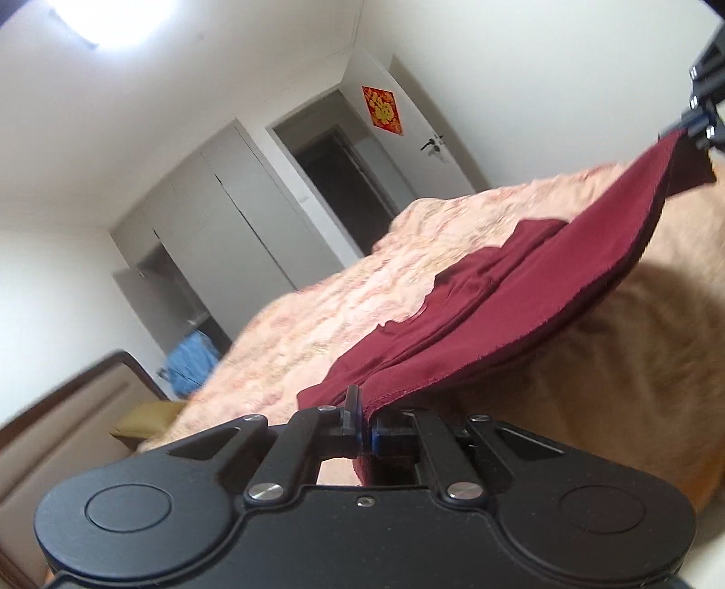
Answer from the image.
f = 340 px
(1) which is deeper the surface at 117,110 or the surface at 497,191
Solution: It would be the surface at 117,110.
(2) Depth of the surface at 584,377 from the viewer?
Solution: Roughly 25.4 cm.
(3) What's the depth of the surface at 299,448 in this frame?
Solution: 7.8 cm from the camera.
(4) Which of the surface at 181,183 and the surface at 432,421 is the camera farther from?
Solution: The surface at 181,183, by depth.
(5) Does the surface at 105,147 lie beyond 100 cm of the camera? Reply YES or NO.
Solution: YES
